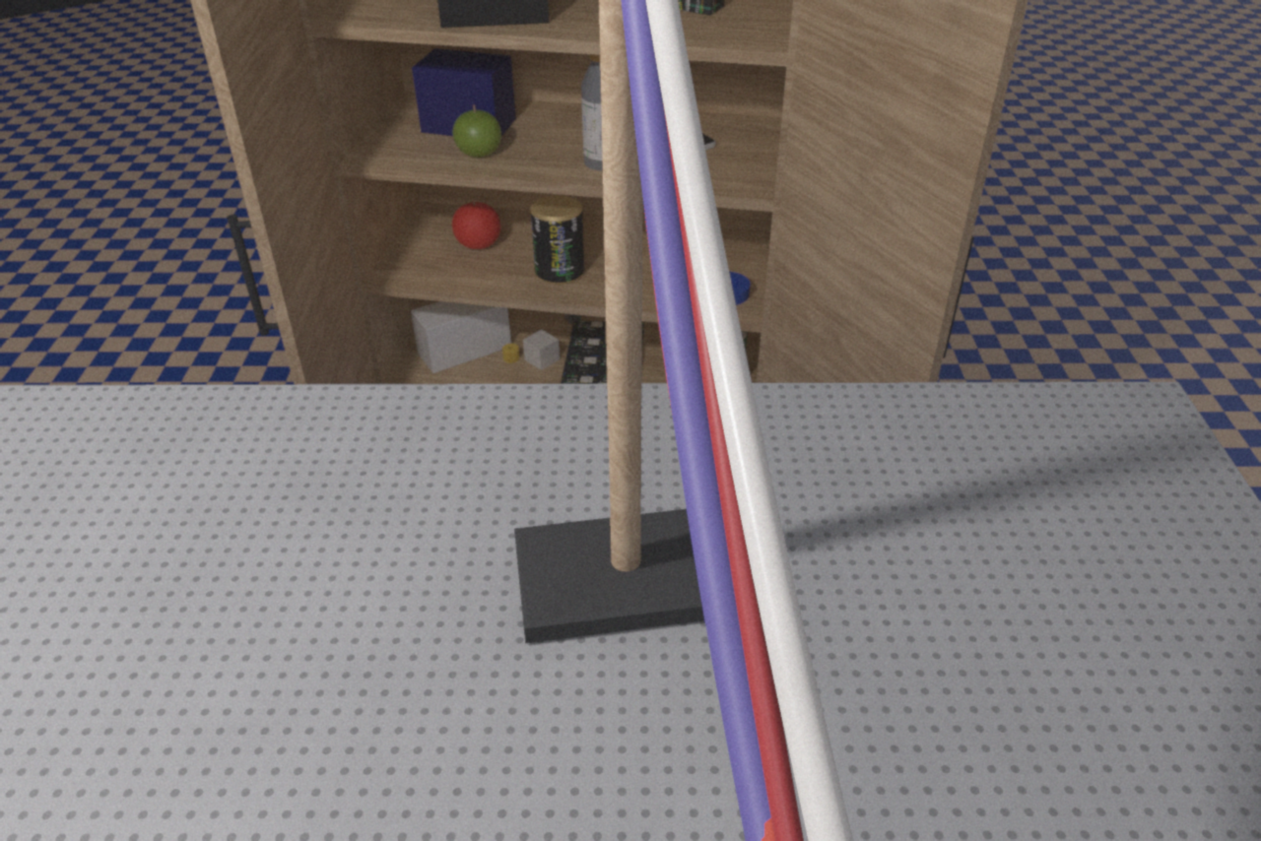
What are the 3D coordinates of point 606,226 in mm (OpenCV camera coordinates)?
(-9, -73, 380)

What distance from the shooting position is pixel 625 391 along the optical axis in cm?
42.6

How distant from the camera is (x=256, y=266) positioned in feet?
6.31

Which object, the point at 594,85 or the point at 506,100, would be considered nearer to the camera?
the point at 594,85

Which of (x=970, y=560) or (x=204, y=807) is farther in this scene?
(x=970, y=560)

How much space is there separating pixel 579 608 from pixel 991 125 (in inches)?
27.60

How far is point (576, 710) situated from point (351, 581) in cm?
13.9

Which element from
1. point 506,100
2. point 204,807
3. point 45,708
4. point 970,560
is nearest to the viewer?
point 204,807

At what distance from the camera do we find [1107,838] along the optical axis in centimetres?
40.7

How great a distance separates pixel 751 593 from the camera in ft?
0.76

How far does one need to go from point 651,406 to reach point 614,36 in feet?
1.02

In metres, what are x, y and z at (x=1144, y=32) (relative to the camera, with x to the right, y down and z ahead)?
(1.462, -1.106, 2.896)

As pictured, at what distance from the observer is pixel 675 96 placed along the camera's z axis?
0.820ft

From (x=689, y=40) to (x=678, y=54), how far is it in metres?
1.02

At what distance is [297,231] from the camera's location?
3.970 feet

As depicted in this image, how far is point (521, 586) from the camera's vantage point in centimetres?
49.1

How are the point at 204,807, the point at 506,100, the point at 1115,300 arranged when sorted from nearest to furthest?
the point at 204,807, the point at 506,100, the point at 1115,300

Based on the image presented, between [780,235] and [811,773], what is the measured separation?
1.18 meters

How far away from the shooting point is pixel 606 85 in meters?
0.34

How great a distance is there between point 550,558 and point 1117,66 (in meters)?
2.75

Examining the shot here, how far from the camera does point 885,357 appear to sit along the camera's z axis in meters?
1.20

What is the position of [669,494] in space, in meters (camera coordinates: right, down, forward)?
(0.021, 0.041, 0.560)
